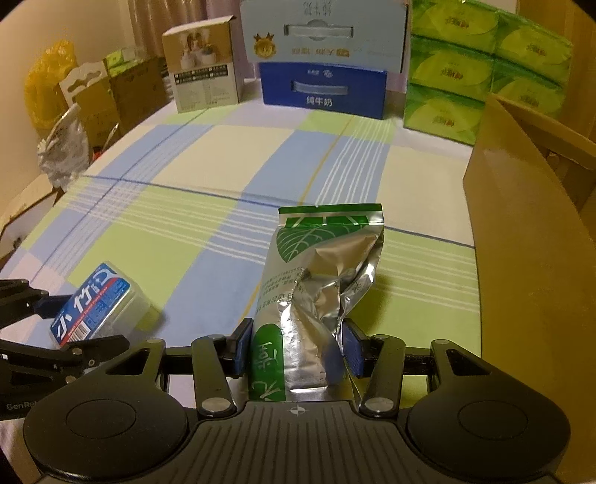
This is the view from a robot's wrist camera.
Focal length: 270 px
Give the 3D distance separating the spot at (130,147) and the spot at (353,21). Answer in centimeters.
My estimate is 42.6 cm.
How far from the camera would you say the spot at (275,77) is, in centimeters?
Roughly 41.7 cm from the viewpoint.
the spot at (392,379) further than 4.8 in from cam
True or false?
False
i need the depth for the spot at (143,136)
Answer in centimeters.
Estimated at 43.0 cm.
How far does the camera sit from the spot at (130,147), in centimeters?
It's roughly 40.7 cm from the lens.
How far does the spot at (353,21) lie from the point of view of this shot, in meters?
0.296 m, roughly.
